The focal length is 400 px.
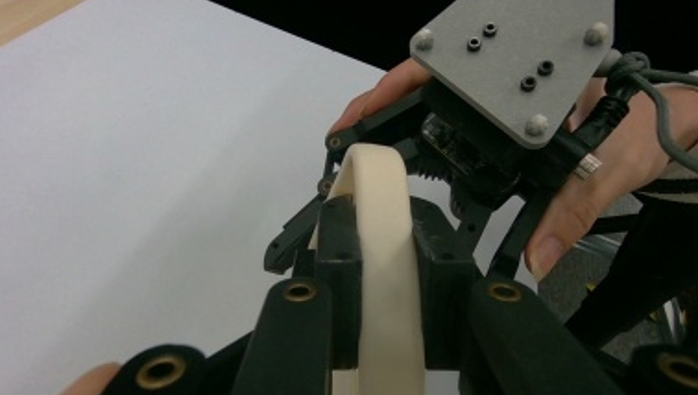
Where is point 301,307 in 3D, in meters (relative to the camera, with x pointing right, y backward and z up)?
(-0.008, -0.069, -0.019)

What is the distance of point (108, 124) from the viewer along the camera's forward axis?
12.71 inches

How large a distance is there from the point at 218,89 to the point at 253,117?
0.157 ft

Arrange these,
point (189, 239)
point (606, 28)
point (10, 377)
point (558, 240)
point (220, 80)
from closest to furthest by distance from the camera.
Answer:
1. point (606, 28)
2. point (558, 240)
3. point (10, 377)
4. point (189, 239)
5. point (220, 80)

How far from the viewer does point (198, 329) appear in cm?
24.3

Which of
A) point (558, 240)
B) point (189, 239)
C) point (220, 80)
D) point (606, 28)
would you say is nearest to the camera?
point (606, 28)

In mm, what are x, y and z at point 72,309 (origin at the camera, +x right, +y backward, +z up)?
(-164, -232, -66)

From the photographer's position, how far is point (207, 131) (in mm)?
343

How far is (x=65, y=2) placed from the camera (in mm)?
435

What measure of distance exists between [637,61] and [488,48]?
7.4cm

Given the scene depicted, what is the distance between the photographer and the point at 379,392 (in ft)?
0.257

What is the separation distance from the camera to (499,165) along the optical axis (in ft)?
0.548

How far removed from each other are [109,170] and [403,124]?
231 mm

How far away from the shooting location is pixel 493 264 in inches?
6.63

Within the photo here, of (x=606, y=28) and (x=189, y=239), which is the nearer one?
(x=606, y=28)

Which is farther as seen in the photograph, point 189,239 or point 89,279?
point 189,239

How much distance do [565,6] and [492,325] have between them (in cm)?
12.3

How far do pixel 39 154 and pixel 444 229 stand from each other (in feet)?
1.060

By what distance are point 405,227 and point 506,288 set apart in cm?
2.8

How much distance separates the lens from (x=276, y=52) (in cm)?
43.4

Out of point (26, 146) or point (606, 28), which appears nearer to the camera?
point (606, 28)

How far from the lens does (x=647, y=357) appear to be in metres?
0.061

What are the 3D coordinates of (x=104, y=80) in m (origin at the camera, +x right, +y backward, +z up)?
(-0.218, -0.352, 0.105)
